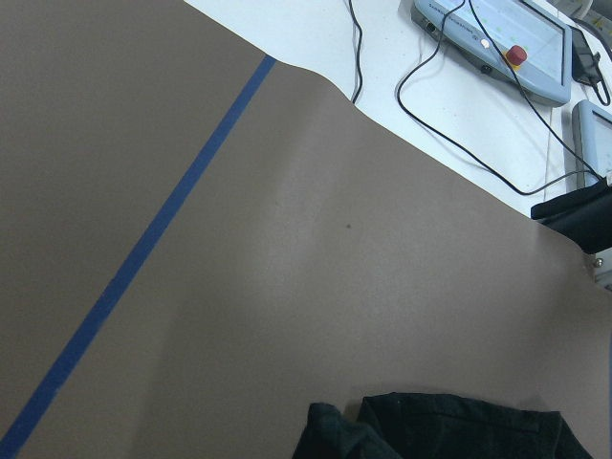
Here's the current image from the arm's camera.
- From the camera, how far is pixel (x=258, y=64)?
- Roughly 382 millimeters from the viewpoint.
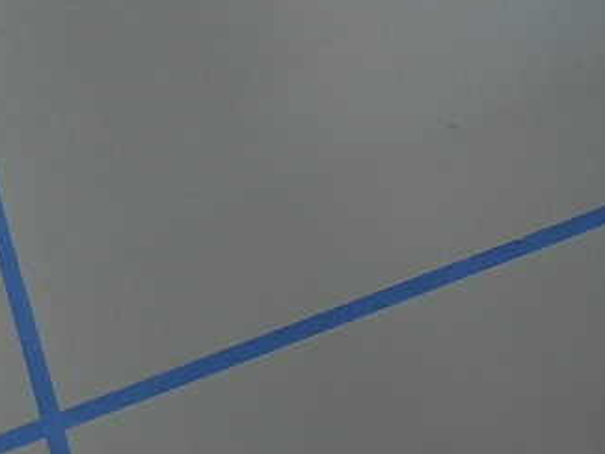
- From the camera, how far is pixel (x=350, y=15)?
- Roughly 515 millimeters from the viewpoint.
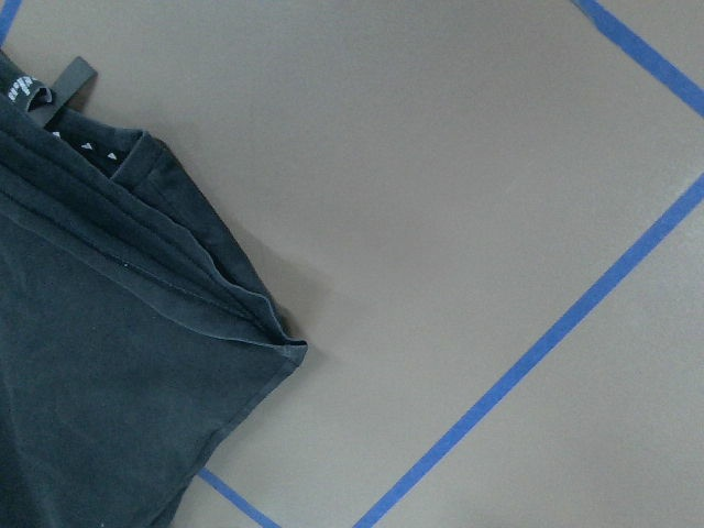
- From the camera, how far is pixel (x=201, y=107)?
- Roughly 315 millimeters from the viewpoint.
